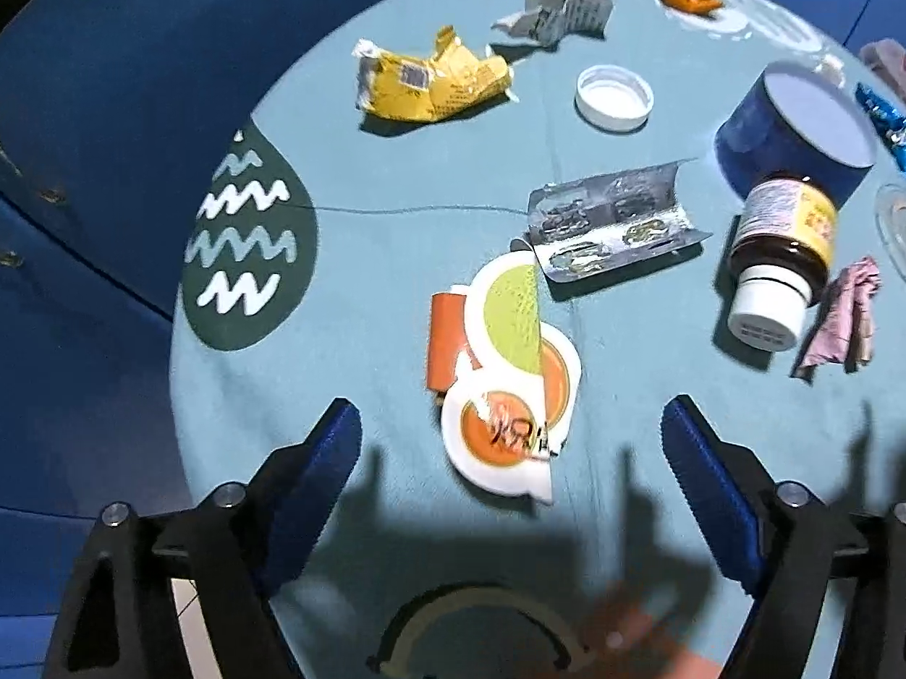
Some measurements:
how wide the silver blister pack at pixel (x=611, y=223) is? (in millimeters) About 38 mm across.
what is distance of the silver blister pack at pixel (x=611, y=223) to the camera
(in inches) It's 7.2 in away.
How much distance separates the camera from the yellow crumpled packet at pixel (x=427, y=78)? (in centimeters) 20.0 cm or so.
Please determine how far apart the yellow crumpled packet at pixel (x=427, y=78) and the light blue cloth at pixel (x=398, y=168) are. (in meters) It's about 0.049 m.
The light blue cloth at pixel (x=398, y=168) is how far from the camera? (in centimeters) That's 19.8 cm.
